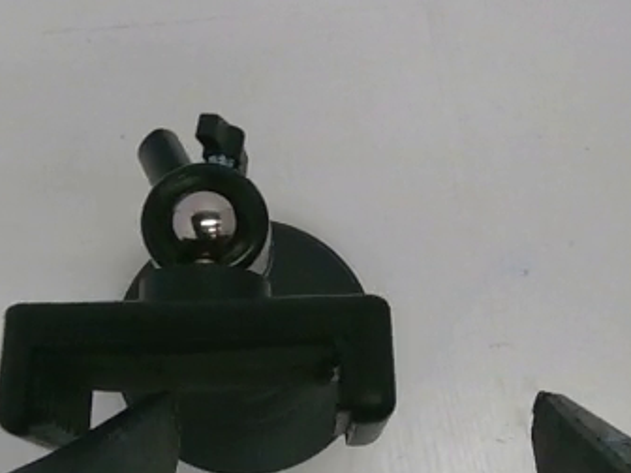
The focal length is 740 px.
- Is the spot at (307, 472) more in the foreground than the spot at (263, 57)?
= yes
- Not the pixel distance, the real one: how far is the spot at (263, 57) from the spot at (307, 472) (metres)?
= 0.198
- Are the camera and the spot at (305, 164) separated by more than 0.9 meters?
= no
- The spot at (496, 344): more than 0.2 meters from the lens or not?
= yes
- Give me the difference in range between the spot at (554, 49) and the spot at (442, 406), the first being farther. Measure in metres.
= 0.057
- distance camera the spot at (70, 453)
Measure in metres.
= 0.108
